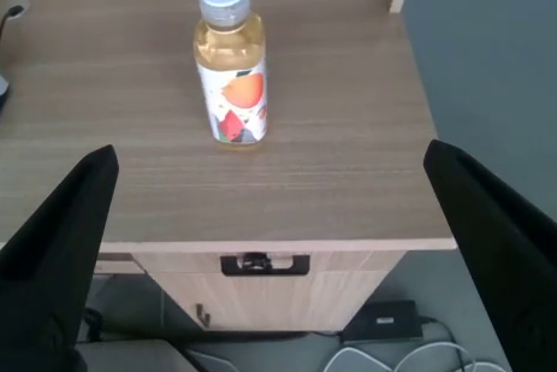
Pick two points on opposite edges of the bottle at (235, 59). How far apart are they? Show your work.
Real size: about 5.8 cm
Endpoints: (197, 61), (264, 58)
Size in pixels = sqrt((264 - 197)^2 + (61 - 58)^2) = 67 px
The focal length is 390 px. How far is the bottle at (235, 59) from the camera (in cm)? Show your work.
Depth = focal length * real size / size in pixels = 390 * 5.8 / 67 = 33.8 cm
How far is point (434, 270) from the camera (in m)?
1.064
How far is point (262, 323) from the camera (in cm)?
84.5
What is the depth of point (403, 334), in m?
0.955
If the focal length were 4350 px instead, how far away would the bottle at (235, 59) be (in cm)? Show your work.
Depth = focal length * real size / size in pixels = 4350 * 5.8 / 67 = 376.6 cm
